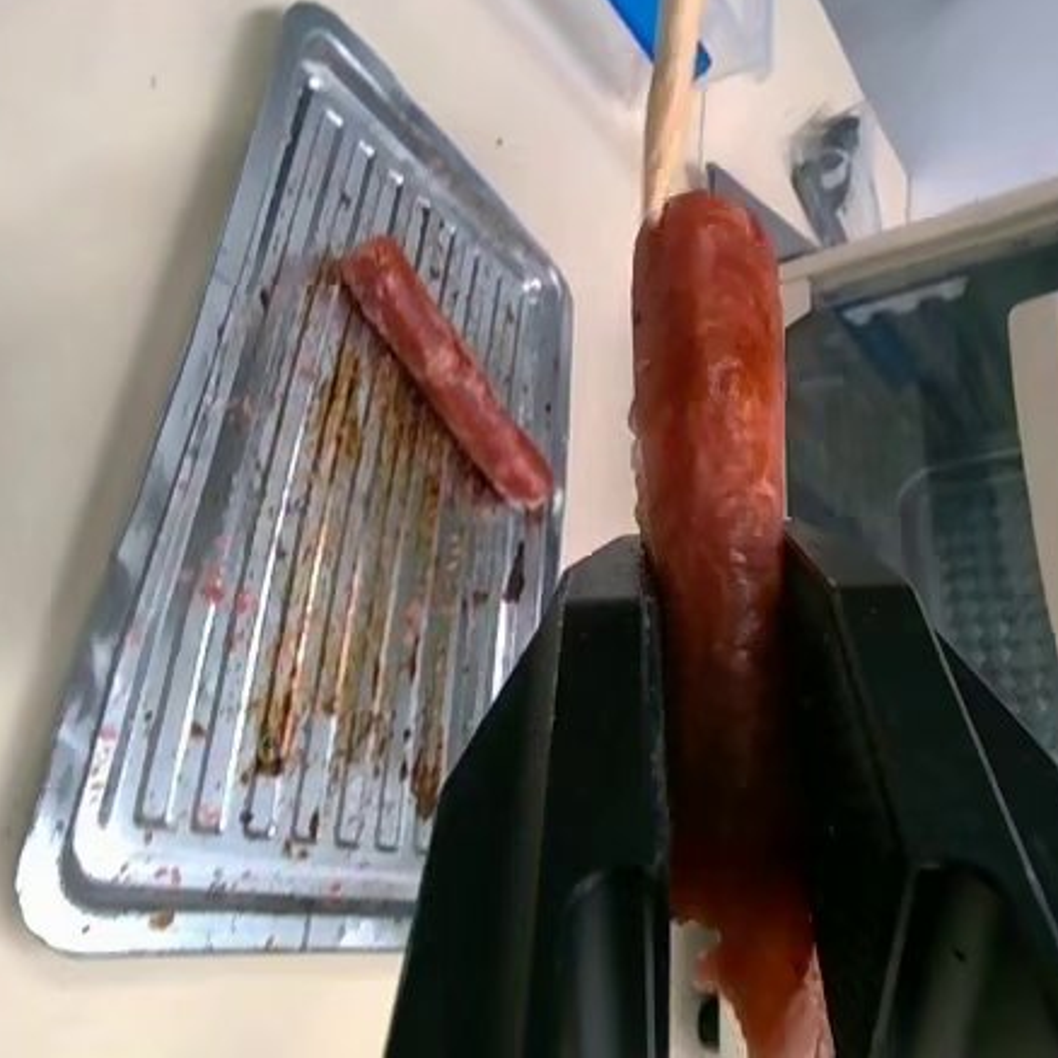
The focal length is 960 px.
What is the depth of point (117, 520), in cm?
19.7
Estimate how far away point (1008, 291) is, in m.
0.379
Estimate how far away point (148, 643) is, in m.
0.192
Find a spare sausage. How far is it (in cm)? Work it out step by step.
Position in the image: (448, 373)
Edge pixels: (420, 395), (474, 358)
Apparent span = √((474 - 420)² + (395 - 358)²) = 65 px
Actual span ≈ 1.8 cm
Distance = focal length × actual span / apparent span = 960 × 1.8 / 65 = 26.6 cm
